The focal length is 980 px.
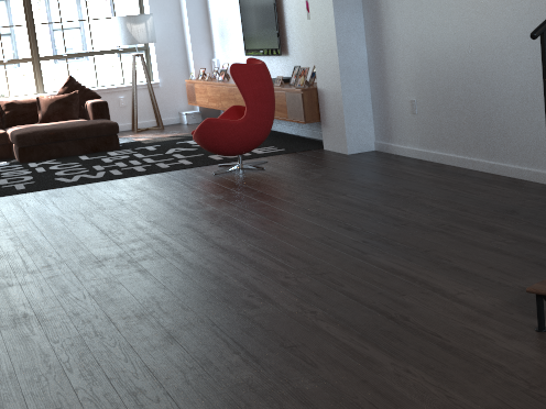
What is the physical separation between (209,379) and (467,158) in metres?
4.50

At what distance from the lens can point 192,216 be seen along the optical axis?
7.12 m

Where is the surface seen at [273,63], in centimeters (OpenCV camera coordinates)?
(1, -170, 1175)

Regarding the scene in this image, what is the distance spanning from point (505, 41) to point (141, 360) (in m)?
4.06

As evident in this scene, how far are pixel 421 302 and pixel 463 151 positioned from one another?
365 cm

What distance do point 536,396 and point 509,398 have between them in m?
0.09

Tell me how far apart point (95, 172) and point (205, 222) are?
3.48m

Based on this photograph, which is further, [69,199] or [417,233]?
[69,199]

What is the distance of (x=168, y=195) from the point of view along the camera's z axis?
26.7 feet

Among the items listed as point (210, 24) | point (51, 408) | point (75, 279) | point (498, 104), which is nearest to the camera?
point (51, 408)

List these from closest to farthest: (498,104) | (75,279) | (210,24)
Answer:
(75,279)
(498,104)
(210,24)

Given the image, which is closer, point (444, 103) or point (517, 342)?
point (517, 342)

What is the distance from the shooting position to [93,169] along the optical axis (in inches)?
401

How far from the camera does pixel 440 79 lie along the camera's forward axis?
7.98 m

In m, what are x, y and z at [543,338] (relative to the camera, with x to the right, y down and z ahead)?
(1.05, 0.52, 3.73)

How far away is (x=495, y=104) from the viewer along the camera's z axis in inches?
285

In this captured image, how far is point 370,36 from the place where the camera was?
29.9ft

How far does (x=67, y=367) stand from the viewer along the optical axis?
413 centimetres

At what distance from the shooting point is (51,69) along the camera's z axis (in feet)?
46.1

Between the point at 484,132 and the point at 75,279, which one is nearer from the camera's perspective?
the point at 75,279

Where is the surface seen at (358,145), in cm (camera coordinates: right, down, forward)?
(82, -57, 935)

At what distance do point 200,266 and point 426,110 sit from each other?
3.42 metres

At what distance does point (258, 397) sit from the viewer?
353cm
